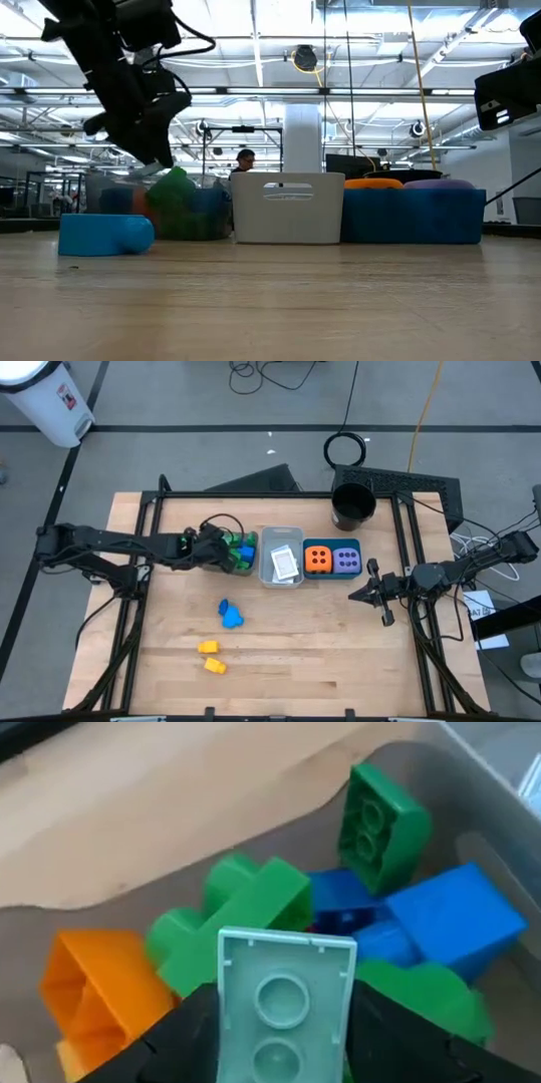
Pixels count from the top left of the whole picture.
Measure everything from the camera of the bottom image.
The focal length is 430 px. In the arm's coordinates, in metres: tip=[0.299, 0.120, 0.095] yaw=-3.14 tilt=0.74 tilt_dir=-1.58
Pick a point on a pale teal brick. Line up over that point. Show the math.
Pale teal brick: pixel (281, 1037)
Going straight down, the gripper lands at: (277, 997)
Gap right in the picture ~ 0.000 m
Gap up in the picture ~ -0.011 m
Picture right, in the arm's axes = (cos(yaw), sin(yaw)) = (cos(-3.14), sin(-3.14)) = (-1.000, -0.002)
Picture up, in the arm's axes = (-sin(yaw), cos(yaw)) = (0.002, -1.000)
Move = gap right * picture right + gap up * picture up = 0.000 * (-1.000, -0.002) + (-0.011) * (0.002, -1.000) = (0.000, 0.011) m
Target = tip + move = (0.299, 0.120) + (0.000, 0.011) = (0.299, 0.131) m
Length of the move = sqrt(0.000**2 + 0.011**2) = 0.011 m
Lined up before moving (within 0.02 m)? 0.011 < 0.02, so yes
